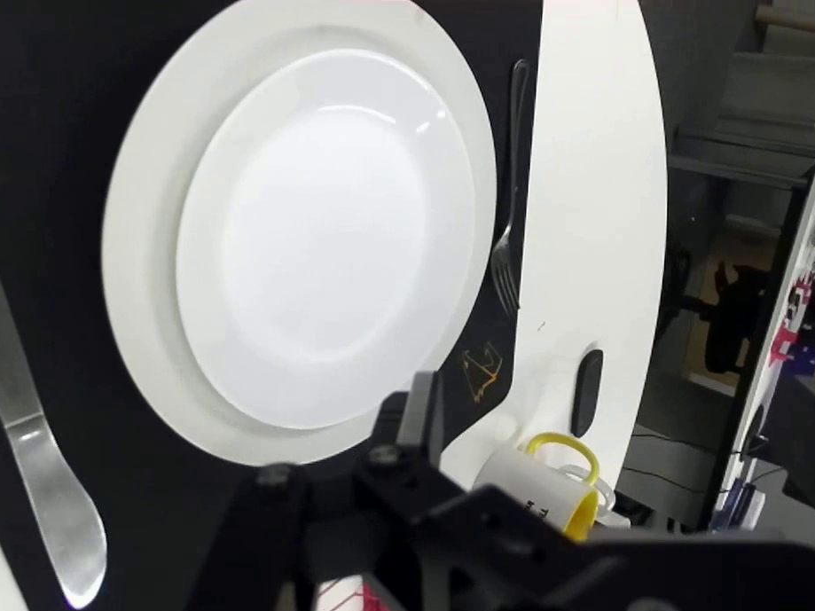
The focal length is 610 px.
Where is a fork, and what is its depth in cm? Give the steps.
Location: (505, 278)
Opposite edges: (503, 307), (514, 66)
Size in pixels = √((514 - 503)² + (307 - 66)²) = 241 px
Actual size ≈ 18.0 cm
Depth = focal length · actual size / size in pixels = 610 · 18.0 / 241 = 45.6 cm
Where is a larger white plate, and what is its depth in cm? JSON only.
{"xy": [264, 34], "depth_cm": 23.9}
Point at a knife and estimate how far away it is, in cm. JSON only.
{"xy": [71, 528], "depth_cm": 25.8}
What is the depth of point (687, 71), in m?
2.619
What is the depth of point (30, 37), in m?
0.196
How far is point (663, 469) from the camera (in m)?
2.623
